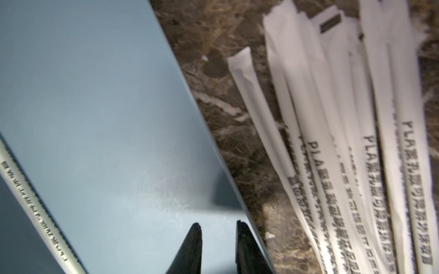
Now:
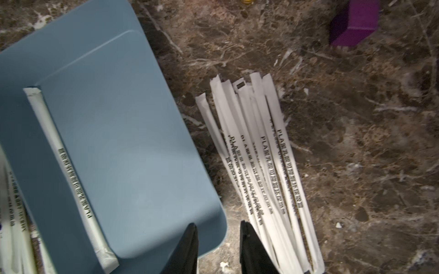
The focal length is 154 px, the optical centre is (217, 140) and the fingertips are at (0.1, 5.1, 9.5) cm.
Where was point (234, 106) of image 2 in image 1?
[318, 73]
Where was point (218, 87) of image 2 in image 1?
[287, 29]
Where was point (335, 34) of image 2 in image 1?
out of view
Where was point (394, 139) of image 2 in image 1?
out of view
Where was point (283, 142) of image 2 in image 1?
[412, 146]
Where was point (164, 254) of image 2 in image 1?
out of view
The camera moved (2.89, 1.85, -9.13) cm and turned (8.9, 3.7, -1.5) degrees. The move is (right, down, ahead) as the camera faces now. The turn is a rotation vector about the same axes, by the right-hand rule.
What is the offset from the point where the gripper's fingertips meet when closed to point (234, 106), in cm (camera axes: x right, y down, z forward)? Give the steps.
Same point in image 1: (318, 73)
Lens distortion: small
Without the rotation = (318, 73) rotated by (-8.9, -3.7, 1.5) degrees = (301, 104)
Disparity in x = 301 - 234 = 67 px
Pixels from centre = 301 - 217 = 84 px
Depth = (focal length × move right - pixels from centre × move ahead) / disparity = (154 × 2.89 - 84 × (-9.13)) / 67 = (445.06 - (-766.92)) / 67 = 1211.98 / 67 = 18.1 cm
Right of the camera ≈ 2.1 cm
Down from the camera ≈ -3.7 cm
From the fingertips = (right, down, depth) - fingertips = (2.1, -3.7, 18.1) - (0.1, 5.1, 9.5) = (2.0, -8.8, 8.6) cm
Between the fingers? no
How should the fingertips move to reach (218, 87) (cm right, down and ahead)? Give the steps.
Same point in image 1: (287, 29)
Lens distortion: small
Without the rotation = (287, 29) rotated by (-8.9, -3.7, 1.5) degrees = (272, 66)
Disparity in x = 272 - 218 = 54 px
Pixels from centre = 272 - 217 = 55 px
Depth = (focal length × move right - pixels from centre × move ahead) / disparity = (154 × 2.89 - 55 × (-9.13)) / 54 = (445.06 - (-502.15)) / 54 = 947.21 / 54 = 17.5 cm
Right of the camera ≈ 0.1 cm
Down from the camera ≈ -5.6 cm
From the fingertips = (right, down, depth) - fingertips = (0.1, -5.6, 17.5) - (0.1, 5.1, 9.5) = (0.0, -10.7, 8.0) cm
Between the fingers? no
